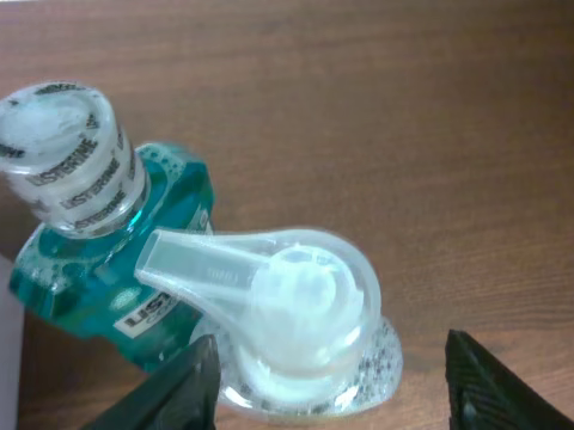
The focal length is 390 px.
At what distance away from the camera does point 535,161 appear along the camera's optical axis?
12.58 inches

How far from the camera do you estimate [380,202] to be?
29.8 centimetres

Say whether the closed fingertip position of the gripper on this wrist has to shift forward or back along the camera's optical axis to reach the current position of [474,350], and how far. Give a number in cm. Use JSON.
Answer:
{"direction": "back", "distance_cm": 1.9}

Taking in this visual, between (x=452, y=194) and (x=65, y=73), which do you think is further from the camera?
(x=65, y=73)

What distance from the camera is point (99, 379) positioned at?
23.5cm

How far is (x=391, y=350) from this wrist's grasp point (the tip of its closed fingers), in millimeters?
64

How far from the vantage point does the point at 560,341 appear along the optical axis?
243mm

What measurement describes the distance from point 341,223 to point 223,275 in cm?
19.7

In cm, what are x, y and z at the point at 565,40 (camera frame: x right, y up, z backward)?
(31.6, 19.9, -40.9)

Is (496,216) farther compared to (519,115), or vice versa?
(519,115)

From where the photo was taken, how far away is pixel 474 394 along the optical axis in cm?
6.6

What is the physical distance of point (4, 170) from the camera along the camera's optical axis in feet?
0.313

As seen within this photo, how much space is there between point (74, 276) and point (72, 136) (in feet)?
0.157

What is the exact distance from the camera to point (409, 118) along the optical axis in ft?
1.125

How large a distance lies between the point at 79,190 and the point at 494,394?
103 mm

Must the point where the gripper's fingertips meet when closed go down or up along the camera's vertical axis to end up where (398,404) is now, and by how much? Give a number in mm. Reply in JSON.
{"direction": "down", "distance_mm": 79}

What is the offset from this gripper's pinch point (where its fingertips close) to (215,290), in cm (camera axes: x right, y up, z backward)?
(-2.6, 1.6, -0.3)

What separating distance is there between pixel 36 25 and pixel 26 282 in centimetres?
37.7

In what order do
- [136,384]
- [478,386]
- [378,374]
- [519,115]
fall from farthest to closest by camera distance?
[519,115], [136,384], [378,374], [478,386]

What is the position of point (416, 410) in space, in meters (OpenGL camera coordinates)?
(0.077, -0.117, -0.224)

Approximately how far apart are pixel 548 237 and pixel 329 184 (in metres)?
0.175

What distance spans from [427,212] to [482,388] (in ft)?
0.795

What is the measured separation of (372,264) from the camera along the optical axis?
0.271 m

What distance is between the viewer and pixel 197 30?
0.398 metres

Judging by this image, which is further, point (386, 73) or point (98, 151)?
point (386, 73)

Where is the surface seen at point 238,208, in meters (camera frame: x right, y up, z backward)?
(-0.035, 0.005, -0.294)

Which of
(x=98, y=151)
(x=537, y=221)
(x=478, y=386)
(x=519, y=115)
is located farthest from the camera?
(x=519, y=115)
